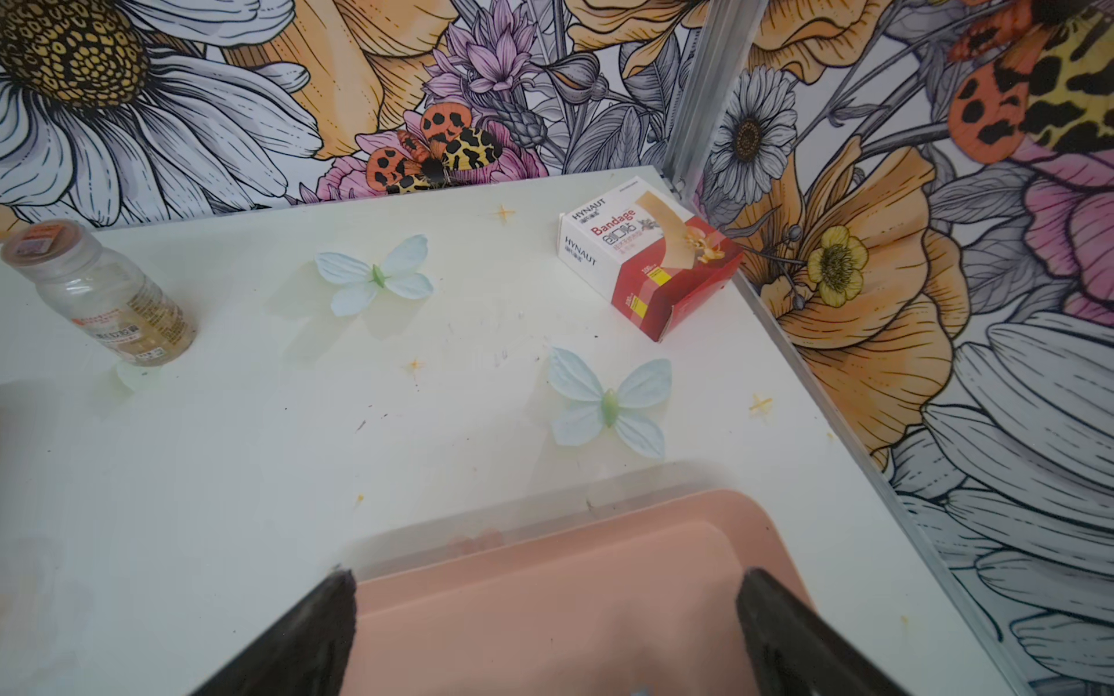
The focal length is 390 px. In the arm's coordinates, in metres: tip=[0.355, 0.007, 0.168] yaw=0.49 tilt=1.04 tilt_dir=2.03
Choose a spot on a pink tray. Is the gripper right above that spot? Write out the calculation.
Pink tray: pixel (597, 607)
Spot straight below the gripper: (536, 616)
Offset right in the picture ≈ 0.036 m
Offset up in the picture ≈ 0.004 m
Picture right, in the arm's axes = (cos(yaw), sin(yaw)) = (cos(0.49), sin(0.49)) = (0.882, 0.471)
Picture up, in the arm's axes = (-sin(yaw), cos(yaw)) = (-0.471, 0.882)
Move = offset right × picture right + offset up × picture up = 0.036 × (0.882, 0.471) + 0.004 × (-0.471, 0.882) = (0.030, 0.020) m
Goal = tip + move = (0.355, 0.007) + (0.030, 0.020) = (0.385, 0.027) m
Length of the move = √(0.030² + 0.020²) = 0.036 m
Lined up (within 0.02 m)? 0.036 ≥ 0.02, so no
